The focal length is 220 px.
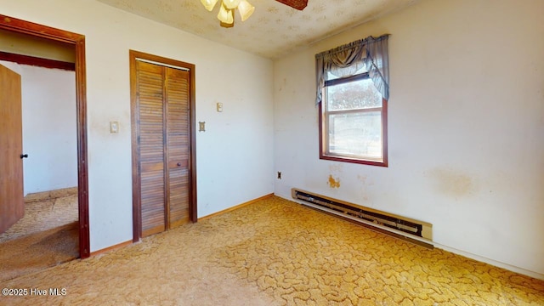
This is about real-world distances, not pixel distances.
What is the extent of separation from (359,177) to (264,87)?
217 centimetres

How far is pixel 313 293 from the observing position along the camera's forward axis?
1.61m

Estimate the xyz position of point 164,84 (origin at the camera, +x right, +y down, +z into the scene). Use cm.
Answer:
(-128, -82, 257)

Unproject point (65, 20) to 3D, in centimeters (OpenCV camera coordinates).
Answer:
(-186, -119, 194)

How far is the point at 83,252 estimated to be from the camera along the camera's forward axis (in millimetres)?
2070

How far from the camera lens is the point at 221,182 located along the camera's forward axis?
3.21 m

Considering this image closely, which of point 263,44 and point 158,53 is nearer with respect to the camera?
point 158,53

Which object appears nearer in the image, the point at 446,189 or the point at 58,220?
the point at 446,189

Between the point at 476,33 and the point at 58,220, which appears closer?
the point at 476,33

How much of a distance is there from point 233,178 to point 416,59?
2.76 metres

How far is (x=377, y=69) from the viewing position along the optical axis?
2.45 m

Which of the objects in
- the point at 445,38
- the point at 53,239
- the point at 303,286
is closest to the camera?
the point at 303,286

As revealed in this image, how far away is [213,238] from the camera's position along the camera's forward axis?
2.46 m

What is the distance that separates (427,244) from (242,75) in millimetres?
3240

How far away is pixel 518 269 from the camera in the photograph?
1.80 metres

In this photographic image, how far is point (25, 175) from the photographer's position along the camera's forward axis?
4.02 meters

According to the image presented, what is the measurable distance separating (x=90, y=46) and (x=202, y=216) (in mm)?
2251

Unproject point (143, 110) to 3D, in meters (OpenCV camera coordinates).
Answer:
(-1.45, -0.48, 2.42)

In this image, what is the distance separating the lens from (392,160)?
8.17 feet

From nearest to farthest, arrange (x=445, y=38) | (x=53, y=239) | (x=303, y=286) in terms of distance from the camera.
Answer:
(x=303, y=286), (x=445, y=38), (x=53, y=239)

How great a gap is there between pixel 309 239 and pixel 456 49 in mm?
2355

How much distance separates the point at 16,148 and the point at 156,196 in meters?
2.05

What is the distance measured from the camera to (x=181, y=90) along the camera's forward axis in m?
2.72
